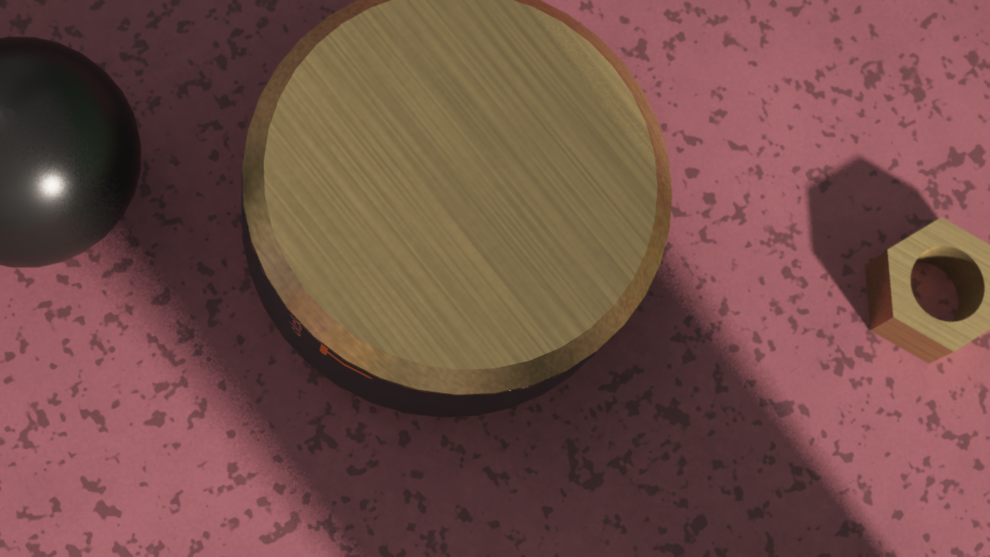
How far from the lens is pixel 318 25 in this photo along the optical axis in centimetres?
33.0

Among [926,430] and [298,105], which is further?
[926,430]

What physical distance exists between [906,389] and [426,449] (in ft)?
0.348

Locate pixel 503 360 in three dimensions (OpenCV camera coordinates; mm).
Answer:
(2, 16, 315)

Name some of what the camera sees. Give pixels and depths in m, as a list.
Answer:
- nut (901, 304): 0.353 m

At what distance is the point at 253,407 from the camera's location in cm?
34.1

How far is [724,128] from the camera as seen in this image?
37.2cm

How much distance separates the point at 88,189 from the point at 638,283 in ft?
0.347

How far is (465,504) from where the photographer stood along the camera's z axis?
342 millimetres

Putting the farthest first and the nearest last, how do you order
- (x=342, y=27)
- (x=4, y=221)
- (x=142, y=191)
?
(x=142, y=191) > (x=342, y=27) > (x=4, y=221)

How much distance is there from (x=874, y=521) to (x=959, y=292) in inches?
2.17

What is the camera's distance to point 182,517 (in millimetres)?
333

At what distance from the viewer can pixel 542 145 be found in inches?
12.86

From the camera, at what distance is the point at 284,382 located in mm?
343

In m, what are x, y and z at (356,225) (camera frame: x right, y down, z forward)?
(-0.026, -0.010, 0.317)

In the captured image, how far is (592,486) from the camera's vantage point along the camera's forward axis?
13.67 inches

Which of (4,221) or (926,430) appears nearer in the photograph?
(4,221)

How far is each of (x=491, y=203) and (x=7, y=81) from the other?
93mm
